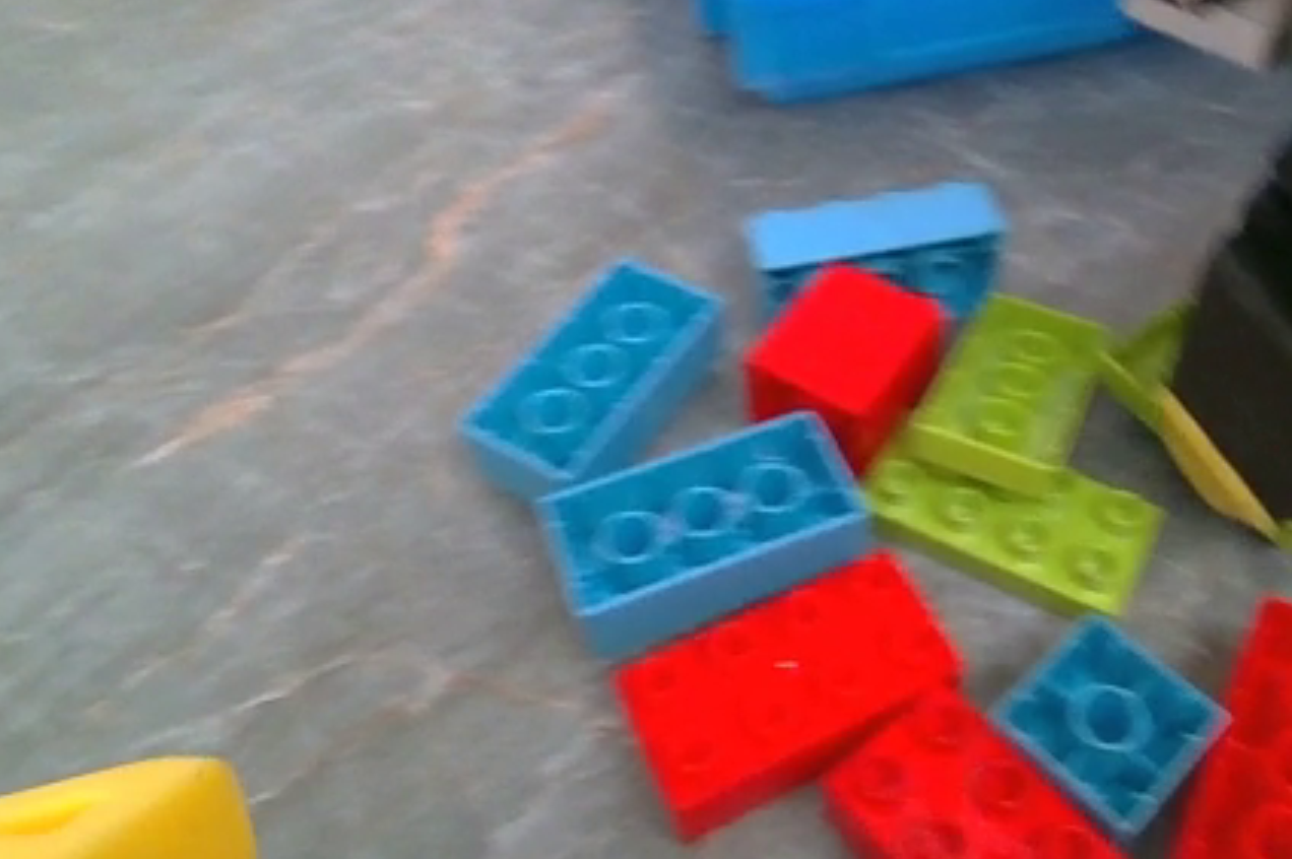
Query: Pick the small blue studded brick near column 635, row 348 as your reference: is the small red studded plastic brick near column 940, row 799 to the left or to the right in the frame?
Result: right
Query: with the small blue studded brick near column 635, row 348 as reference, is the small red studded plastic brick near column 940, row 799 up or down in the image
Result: down
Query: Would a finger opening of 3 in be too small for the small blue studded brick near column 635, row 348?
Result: no
